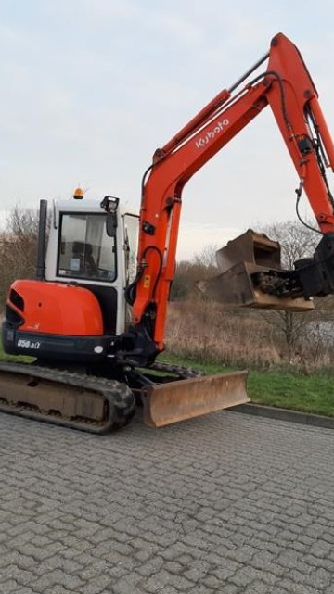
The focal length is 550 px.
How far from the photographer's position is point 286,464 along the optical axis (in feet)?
18.2

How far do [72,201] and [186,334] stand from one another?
6.66 meters

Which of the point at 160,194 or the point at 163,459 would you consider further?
the point at 160,194

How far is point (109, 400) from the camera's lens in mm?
6089

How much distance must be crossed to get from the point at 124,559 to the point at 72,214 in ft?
15.5

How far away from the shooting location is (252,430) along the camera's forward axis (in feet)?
22.6

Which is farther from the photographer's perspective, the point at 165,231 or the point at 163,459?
the point at 165,231

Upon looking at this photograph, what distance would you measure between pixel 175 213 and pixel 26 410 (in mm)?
3157

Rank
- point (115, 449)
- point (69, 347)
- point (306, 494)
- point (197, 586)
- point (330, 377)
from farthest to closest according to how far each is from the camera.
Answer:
1. point (330, 377)
2. point (69, 347)
3. point (115, 449)
4. point (306, 494)
5. point (197, 586)

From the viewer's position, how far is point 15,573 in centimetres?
317

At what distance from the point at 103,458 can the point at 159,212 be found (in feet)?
10.0

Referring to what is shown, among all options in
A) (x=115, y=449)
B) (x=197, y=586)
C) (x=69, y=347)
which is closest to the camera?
(x=197, y=586)

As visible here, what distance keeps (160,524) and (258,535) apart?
0.70 metres

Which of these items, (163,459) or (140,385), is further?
(140,385)

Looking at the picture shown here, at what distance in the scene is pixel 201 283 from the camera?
242 inches

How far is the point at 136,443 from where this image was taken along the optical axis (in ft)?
19.5

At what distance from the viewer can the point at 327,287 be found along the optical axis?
5496 mm

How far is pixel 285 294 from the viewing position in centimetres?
577

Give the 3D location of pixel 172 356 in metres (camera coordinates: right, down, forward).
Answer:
(0.11, 1.28, 11.82)

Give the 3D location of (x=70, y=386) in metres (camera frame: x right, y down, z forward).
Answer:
(-1.17, 1.10, 6.63)

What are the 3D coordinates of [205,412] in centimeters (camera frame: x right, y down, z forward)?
(47, 143, 675)

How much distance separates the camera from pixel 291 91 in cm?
592

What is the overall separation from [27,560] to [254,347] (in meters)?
9.04
